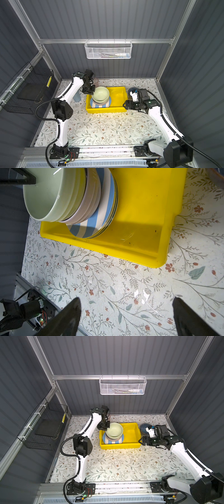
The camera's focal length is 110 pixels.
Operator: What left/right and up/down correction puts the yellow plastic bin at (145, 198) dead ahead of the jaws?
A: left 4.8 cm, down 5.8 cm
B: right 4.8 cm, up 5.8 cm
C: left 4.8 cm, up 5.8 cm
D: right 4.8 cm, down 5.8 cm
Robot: B
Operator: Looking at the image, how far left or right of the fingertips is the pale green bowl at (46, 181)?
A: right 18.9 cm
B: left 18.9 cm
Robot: B
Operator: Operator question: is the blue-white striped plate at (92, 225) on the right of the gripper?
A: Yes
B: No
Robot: B
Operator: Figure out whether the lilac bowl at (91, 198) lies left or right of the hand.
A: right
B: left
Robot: B
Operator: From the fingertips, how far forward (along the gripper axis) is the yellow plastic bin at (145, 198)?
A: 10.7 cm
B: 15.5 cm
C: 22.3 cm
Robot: C
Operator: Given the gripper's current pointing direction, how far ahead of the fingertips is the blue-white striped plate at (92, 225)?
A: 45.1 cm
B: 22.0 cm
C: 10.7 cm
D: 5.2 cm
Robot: B
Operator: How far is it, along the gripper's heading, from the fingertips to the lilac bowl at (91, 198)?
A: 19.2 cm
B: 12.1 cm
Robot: A
